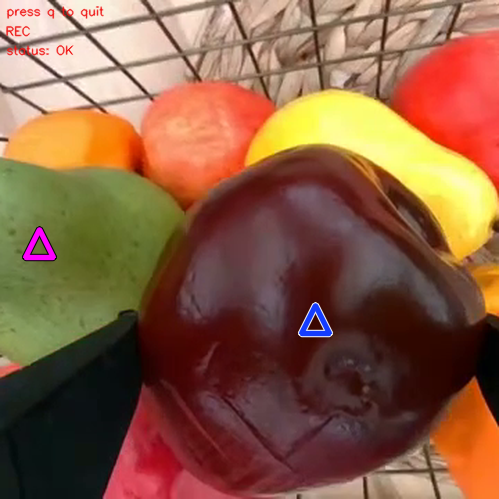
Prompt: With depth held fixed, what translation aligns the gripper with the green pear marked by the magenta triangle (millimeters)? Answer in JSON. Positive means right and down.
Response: {"right_mm": -71, "down_mm": -17}

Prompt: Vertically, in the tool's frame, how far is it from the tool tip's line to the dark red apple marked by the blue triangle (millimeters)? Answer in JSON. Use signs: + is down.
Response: {"down_mm": -16}

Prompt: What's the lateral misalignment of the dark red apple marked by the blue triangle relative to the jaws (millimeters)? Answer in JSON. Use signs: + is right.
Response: {"right_mm": -3}

